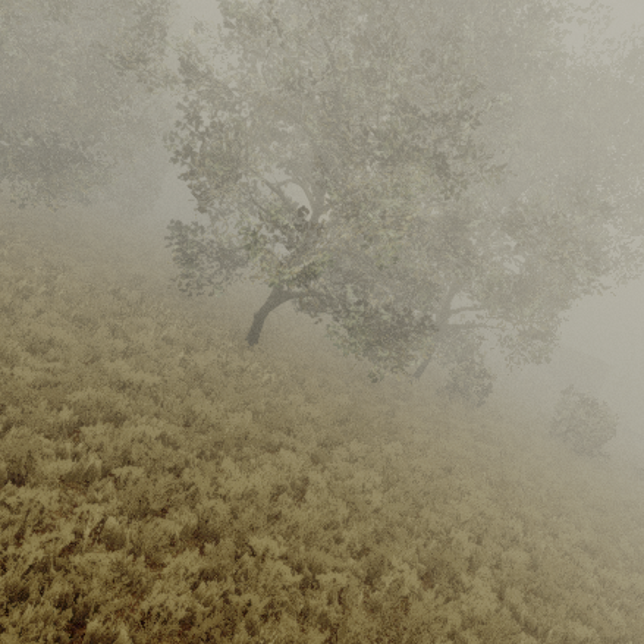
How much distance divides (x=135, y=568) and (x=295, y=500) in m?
3.18

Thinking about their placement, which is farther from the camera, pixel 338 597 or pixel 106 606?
pixel 338 597

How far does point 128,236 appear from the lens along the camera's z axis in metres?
31.9

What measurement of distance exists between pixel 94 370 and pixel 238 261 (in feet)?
34.4

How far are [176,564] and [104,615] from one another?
1466 mm

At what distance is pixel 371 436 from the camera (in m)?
13.1

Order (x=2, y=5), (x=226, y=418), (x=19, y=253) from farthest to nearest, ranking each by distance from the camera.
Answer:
(x=19, y=253) → (x=2, y=5) → (x=226, y=418)

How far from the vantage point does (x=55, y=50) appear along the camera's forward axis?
1984 centimetres

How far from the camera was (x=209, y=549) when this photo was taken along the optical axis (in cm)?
679

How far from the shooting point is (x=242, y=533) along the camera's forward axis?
7.18m

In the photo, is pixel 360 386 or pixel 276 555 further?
pixel 360 386

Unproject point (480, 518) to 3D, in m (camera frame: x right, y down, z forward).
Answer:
(3.76, 4.61, 10.79)

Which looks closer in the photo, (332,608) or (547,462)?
(332,608)

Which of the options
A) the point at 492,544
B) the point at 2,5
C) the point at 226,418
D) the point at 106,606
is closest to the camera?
the point at 106,606

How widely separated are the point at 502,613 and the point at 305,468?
4.41 m

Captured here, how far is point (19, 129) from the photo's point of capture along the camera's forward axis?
833 inches

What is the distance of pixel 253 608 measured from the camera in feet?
19.3

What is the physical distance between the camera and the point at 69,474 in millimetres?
7462

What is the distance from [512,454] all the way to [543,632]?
33.6 feet

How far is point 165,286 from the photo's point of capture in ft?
69.6

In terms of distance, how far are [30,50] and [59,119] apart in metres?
2.77

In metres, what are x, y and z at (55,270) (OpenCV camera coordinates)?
(-8.31, -1.64, 15.73)
